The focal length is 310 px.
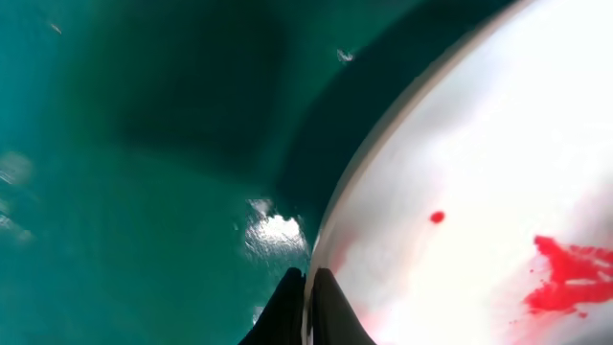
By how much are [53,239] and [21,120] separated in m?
0.044

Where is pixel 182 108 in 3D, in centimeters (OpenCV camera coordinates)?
(-3.8, -2.0, 9.4)

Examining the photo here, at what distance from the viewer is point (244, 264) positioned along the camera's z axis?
121 mm

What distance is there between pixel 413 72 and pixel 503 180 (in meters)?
0.045

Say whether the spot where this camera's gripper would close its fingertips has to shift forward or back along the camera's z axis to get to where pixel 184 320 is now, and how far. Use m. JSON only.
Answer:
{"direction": "forward", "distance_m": 0.038}

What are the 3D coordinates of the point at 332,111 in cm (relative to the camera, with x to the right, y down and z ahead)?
(0.8, -1.9, 9.7)

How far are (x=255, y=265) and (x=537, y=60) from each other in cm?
11.4

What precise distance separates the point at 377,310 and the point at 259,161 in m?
0.065

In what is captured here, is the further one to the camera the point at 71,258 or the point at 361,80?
the point at 71,258

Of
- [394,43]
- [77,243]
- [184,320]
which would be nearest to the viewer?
[394,43]

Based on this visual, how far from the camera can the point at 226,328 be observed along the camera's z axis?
5.37 inches

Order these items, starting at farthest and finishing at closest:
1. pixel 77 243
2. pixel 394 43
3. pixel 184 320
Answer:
pixel 184 320, pixel 77 243, pixel 394 43

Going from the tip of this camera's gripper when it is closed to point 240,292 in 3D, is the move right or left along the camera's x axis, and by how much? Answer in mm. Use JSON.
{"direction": "left", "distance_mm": 27}

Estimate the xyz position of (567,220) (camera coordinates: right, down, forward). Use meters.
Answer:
(0.091, 0.017, 0.108)

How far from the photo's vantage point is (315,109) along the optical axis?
0.097 m

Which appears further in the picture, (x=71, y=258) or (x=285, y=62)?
(x=71, y=258)

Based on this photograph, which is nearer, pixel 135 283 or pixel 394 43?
pixel 394 43

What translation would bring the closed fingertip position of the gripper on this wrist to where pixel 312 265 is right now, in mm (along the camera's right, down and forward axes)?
(2, -5, 0)

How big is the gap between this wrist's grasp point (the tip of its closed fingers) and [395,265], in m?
0.031

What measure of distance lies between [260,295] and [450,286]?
0.074 meters

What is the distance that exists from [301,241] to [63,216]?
0.084m

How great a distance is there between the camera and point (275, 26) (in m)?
0.086

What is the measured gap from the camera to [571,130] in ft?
0.315

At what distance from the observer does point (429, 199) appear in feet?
0.314

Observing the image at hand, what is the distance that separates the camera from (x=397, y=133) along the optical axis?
3.42 inches

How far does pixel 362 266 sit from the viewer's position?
9.9 cm

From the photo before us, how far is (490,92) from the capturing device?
0.285 ft
